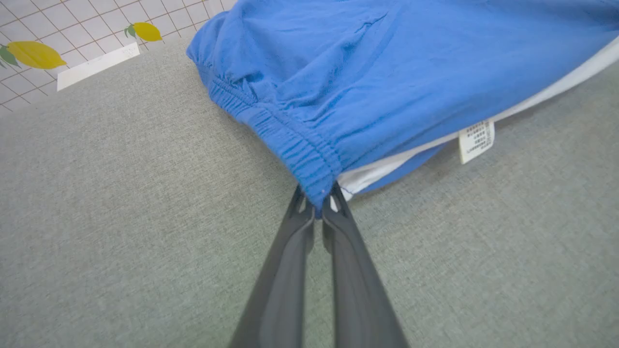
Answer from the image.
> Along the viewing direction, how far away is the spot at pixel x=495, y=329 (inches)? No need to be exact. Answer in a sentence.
Measured from the camera, the spot at pixel x=495, y=329 is 5 in away.
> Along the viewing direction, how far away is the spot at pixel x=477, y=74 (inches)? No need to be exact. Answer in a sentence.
Measured from the camera, the spot at pixel x=477, y=74 is 6 in away.
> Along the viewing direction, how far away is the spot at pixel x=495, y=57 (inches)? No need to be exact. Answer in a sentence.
Measured from the camera, the spot at pixel x=495, y=57 is 6 in away.
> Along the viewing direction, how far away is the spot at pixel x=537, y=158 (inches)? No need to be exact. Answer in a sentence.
Measured from the camera, the spot at pixel x=537, y=158 is 6 in away.
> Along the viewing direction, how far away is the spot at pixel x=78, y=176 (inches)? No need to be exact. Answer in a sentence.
Measured from the camera, the spot at pixel x=78, y=176 is 7 in away.
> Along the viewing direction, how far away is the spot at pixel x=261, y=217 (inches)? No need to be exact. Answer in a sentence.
Measured from the camera, the spot at pixel x=261, y=217 is 6 in away.
